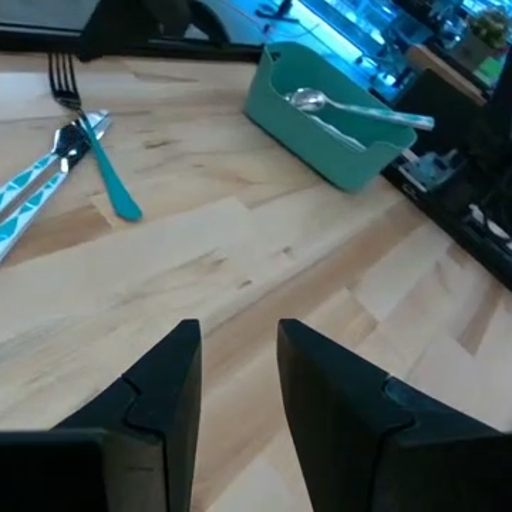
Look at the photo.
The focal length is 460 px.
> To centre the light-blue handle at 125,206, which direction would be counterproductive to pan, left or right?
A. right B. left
A
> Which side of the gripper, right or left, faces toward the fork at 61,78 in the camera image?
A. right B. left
B
